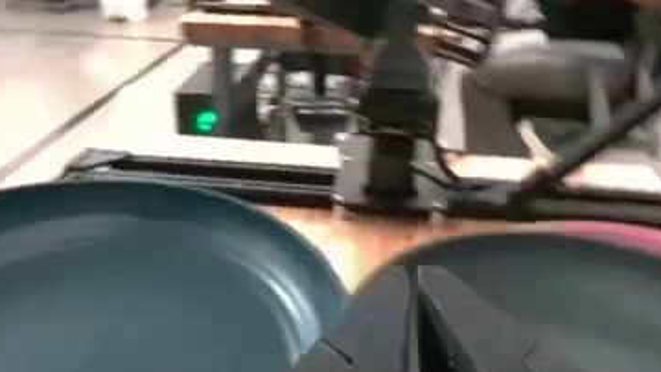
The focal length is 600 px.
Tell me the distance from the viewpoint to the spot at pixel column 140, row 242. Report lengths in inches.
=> 10.7in from the camera.
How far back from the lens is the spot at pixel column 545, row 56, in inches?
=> I'd estimate 66.6in.
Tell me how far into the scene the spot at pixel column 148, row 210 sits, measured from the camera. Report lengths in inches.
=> Maybe 10.9in.
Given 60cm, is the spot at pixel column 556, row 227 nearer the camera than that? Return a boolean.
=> true
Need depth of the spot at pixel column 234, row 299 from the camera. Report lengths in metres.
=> It's 0.248m away.
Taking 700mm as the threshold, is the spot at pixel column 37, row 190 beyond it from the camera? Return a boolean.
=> false
